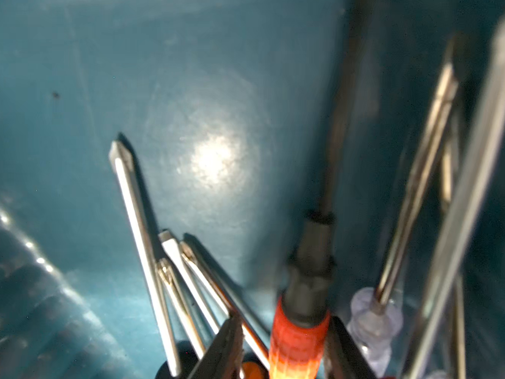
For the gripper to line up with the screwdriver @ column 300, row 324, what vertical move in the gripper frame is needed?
That's 0.5 in up, gripper frame.
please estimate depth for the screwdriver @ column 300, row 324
It's roughly 3.3 in from the lens.
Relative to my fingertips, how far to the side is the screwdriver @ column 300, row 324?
Approximately 0.2 in to the right.
